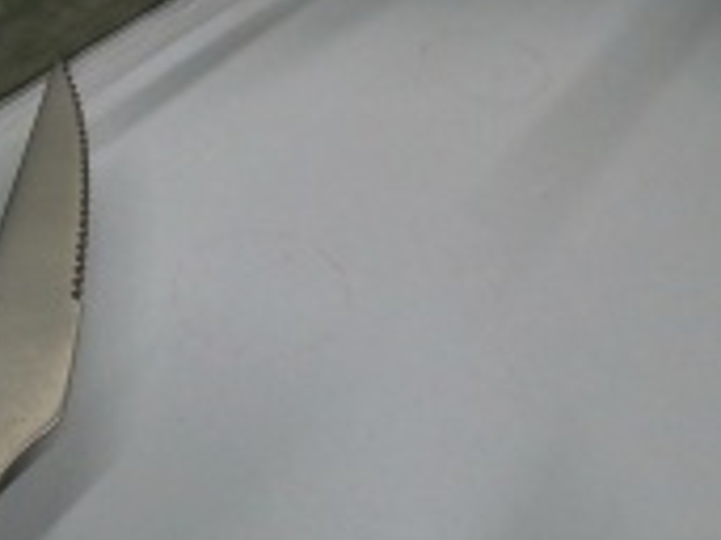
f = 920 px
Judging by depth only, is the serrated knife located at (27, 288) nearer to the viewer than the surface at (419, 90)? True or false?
True
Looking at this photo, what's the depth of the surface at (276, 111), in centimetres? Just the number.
25.2
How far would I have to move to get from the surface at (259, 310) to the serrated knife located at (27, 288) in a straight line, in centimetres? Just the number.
5.0
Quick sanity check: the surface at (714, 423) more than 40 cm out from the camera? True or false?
False
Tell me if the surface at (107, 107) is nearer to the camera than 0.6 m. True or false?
True
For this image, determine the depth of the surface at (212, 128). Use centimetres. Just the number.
24.3
